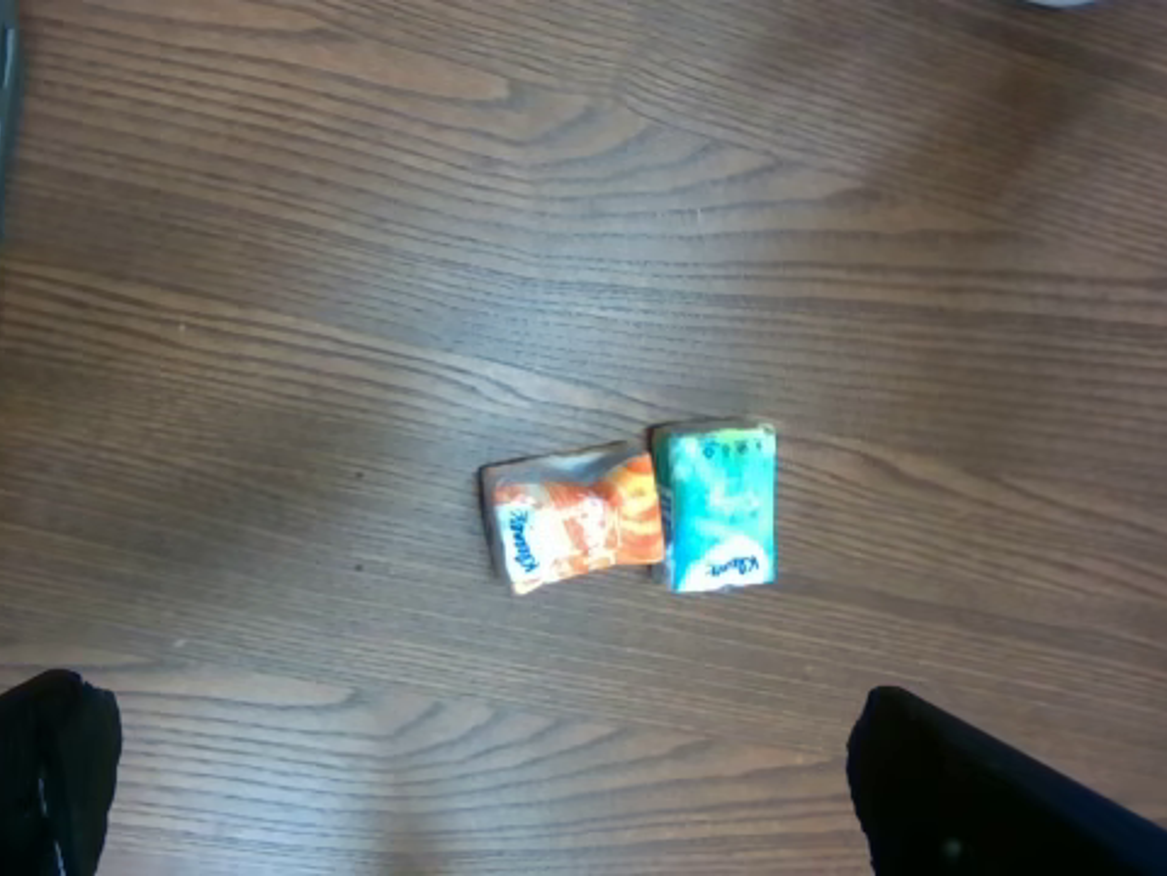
The true width of the green packet at pixel (711,451) is 5.1 cm.
The length of the green packet at pixel (711,451) is about 7.6 cm.
The z-distance from the camera to the green packet at pixel (711,451) is 34.9 cm.
